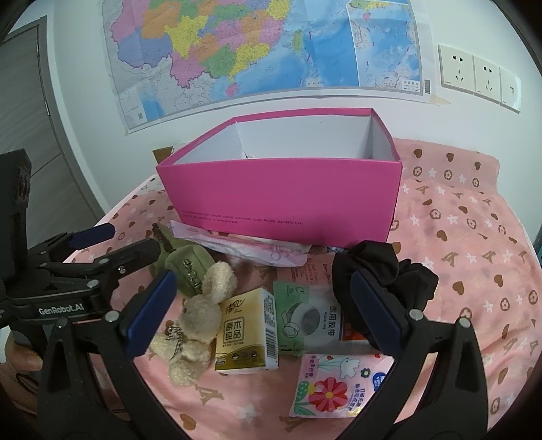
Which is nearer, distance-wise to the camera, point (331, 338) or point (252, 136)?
point (331, 338)

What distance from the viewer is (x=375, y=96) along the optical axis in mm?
279

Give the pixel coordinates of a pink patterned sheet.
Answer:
(474, 237)

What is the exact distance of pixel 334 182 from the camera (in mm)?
162

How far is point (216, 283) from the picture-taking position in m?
0.167

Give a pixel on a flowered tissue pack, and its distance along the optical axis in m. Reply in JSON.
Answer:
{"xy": [329, 386], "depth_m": 0.099}

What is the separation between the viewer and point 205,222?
0.279m

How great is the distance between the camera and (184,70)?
0.386 meters

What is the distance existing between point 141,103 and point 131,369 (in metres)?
0.684

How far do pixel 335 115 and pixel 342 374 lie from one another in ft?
1.221

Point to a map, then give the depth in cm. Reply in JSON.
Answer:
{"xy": [264, 47], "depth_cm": 30.5}

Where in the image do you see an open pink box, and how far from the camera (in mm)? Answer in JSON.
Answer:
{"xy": [288, 196], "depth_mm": 190}

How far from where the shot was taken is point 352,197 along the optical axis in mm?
163

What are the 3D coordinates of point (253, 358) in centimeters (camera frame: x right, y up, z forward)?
(-0.7, -10.0, 11.9)

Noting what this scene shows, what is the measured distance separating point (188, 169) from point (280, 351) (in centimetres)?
20.1

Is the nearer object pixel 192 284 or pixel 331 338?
pixel 331 338

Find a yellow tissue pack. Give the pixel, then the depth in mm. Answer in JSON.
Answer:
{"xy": [247, 335], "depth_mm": 135}

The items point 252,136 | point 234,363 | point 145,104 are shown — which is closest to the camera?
point 234,363

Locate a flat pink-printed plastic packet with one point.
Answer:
(257, 247)

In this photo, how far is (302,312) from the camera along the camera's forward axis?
162 mm

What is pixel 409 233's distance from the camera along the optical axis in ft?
0.710

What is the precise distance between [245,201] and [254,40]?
0.332 metres

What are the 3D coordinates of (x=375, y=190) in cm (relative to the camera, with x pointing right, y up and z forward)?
(9.0, 1.9, 15.0)
